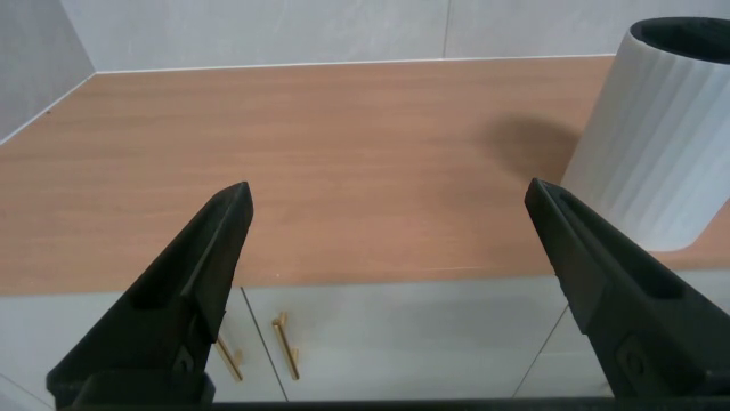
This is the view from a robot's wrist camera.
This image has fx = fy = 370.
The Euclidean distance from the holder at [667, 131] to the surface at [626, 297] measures 34.4cm.
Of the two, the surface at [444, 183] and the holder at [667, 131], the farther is the surface at [444, 183].
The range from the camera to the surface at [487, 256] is 40.6cm.
